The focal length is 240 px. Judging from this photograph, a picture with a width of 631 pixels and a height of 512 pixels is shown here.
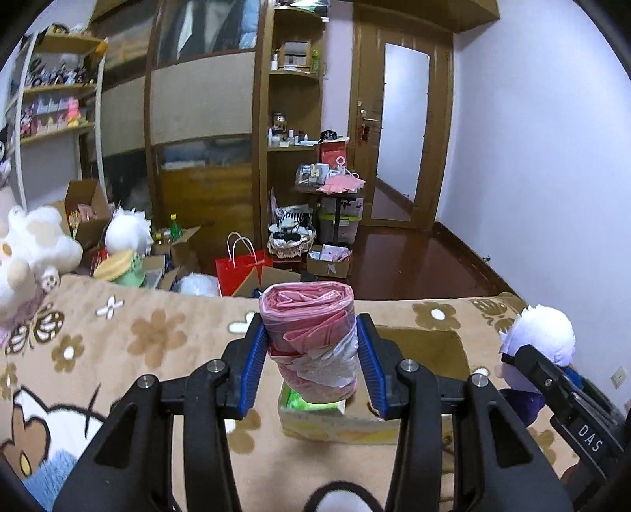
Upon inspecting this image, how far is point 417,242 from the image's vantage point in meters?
1.951

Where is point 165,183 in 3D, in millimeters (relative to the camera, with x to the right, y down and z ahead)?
(-934, -471, 1289)

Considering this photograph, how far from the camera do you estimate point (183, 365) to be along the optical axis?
36.5 centimetres

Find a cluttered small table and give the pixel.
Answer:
(338, 197)

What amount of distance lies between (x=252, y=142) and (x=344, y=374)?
4.236 feet

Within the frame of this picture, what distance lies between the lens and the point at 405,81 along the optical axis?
1518mm

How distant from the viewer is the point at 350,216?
1.618 metres

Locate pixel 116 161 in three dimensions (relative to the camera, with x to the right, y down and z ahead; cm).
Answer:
(-131.9, -65.0, 114.8)

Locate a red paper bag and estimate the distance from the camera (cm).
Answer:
[243, 266], 94.2 cm

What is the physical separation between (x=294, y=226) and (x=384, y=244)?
2.714 ft

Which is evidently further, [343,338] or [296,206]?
[296,206]

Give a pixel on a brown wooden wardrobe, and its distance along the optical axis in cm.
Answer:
[201,99], 100.7 cm

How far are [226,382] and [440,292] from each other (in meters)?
1.543

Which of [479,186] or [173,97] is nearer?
[173,97]

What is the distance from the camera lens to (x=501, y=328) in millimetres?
440

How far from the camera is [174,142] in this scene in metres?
1.114

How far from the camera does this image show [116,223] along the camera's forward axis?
2.537 ft

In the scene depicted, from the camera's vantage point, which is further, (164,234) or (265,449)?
(164,234)

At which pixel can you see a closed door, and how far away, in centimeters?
[398, 130], 174.7 centimeters

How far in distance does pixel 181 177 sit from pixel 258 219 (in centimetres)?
57.4

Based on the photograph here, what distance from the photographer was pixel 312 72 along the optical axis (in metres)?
1.086
